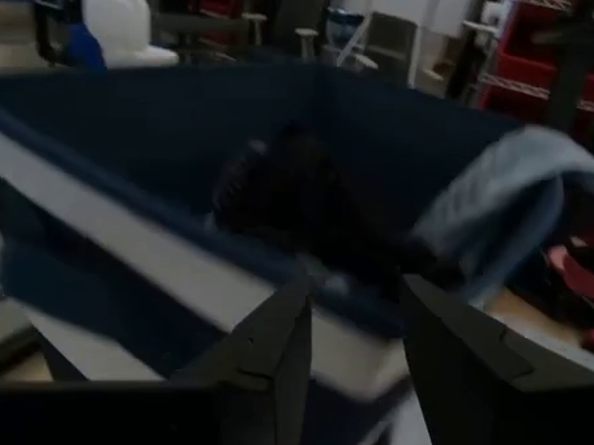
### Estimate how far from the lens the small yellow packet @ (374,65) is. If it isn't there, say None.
None

